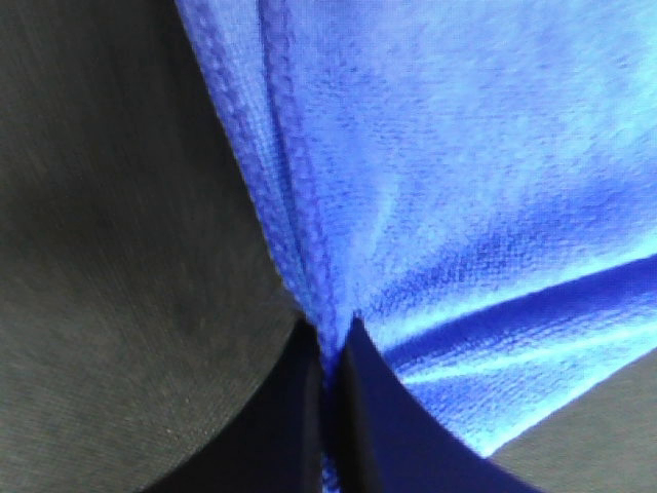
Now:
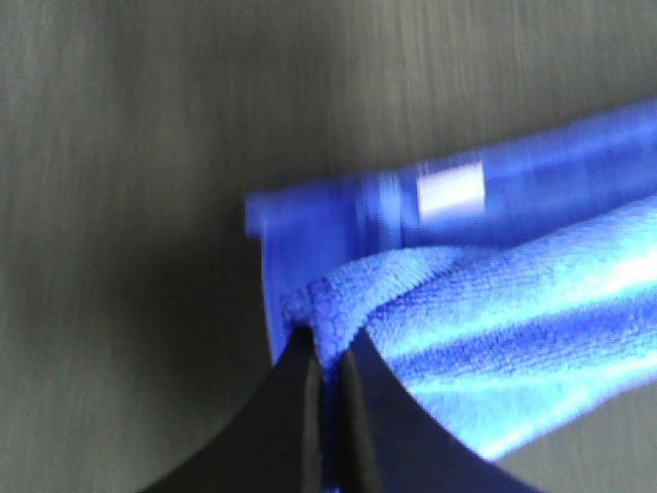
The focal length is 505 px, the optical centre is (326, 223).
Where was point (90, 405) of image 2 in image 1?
out of view
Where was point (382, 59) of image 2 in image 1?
out of view
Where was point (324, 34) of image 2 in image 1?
out of view
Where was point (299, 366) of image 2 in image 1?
on the gripper
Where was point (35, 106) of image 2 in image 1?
out of view
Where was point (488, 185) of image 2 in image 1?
out of view
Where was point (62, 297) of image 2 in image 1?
out of view
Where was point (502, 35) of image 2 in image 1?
out of view
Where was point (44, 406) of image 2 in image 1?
out of view
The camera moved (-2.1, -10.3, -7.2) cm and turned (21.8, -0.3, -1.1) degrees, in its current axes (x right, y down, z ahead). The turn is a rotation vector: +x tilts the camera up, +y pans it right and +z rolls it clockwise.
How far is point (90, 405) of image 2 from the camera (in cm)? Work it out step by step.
Match in image 1: out of view, so can't triangulate
Depth by eye ≈ 16.2 cm
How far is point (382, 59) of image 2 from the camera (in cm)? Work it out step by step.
Match in image 1: out of view, so can't triangulate
Depth by eye ≈ 16.9 cm
